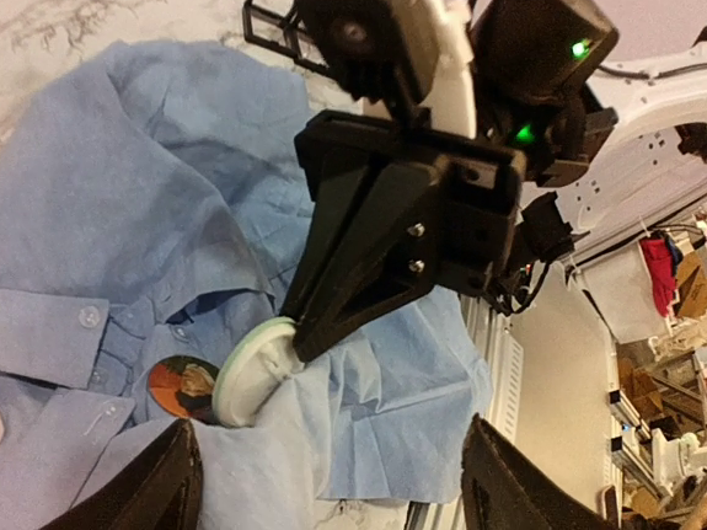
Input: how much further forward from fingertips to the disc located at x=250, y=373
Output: 3.1 cm.
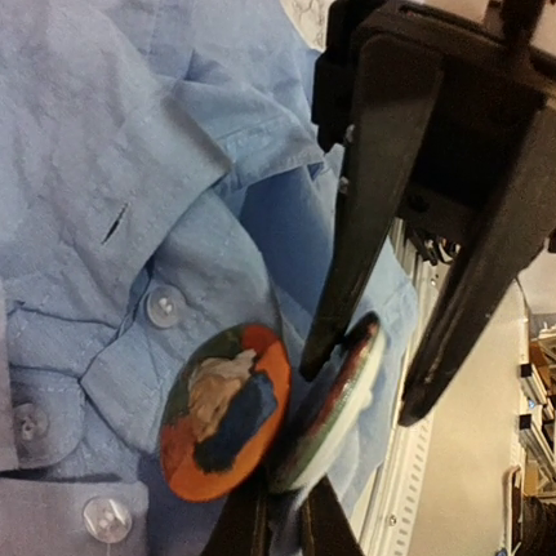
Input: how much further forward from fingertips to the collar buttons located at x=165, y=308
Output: 4.1 cm.
